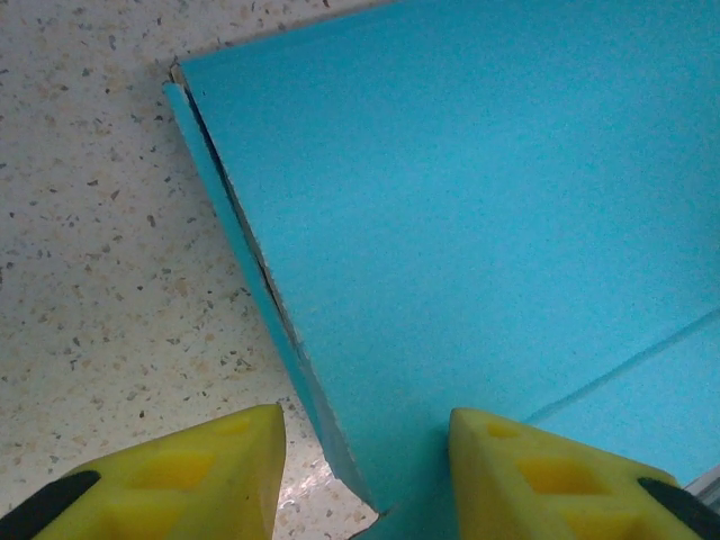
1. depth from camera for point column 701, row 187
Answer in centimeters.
13.3 cm
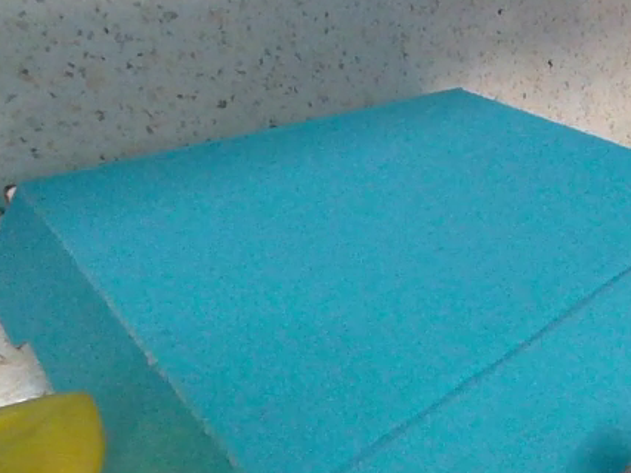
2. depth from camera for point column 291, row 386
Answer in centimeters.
11.2 cm
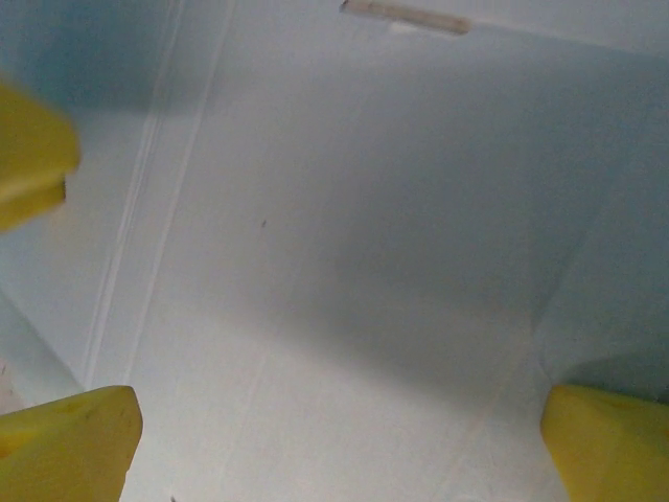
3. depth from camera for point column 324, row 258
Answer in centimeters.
12.5 cm
